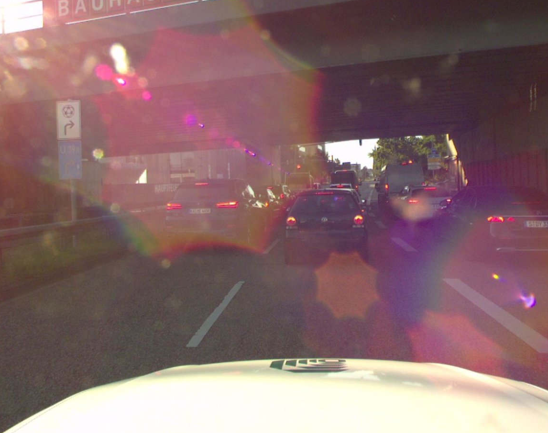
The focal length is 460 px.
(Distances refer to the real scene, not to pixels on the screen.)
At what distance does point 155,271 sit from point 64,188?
128 ft

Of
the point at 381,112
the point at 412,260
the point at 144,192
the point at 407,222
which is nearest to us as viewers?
the point at 412,260

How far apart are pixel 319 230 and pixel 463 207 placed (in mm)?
3376

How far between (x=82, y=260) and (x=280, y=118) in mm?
16854

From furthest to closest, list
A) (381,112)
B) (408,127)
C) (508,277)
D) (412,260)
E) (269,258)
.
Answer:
(408,127) > (381,112) > (269,258) > (412,260) > (508,277)

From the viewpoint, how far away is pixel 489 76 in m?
15.8

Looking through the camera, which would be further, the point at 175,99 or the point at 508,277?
the point at 175,99

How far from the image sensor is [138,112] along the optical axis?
2106 centimetres

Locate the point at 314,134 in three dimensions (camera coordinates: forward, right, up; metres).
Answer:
(33.66, 3.14, 5.99)

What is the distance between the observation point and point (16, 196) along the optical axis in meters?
38.0

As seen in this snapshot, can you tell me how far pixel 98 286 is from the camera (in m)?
7.64

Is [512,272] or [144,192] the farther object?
[144,192]

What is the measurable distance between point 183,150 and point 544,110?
32852 mm

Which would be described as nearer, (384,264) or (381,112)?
(384,264)

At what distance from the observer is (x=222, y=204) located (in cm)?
1071

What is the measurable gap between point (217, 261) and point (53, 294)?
10.8 ft

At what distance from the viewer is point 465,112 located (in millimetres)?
24761

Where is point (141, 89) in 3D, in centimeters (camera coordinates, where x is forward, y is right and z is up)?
(1598, -448, 433)

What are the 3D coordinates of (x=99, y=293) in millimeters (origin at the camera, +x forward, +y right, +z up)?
(7145, -2550, -1098)

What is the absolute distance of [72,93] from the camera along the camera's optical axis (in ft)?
56.9

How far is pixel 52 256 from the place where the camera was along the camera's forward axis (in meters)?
9.40

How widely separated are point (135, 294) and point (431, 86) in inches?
579

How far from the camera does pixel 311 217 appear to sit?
862 cm
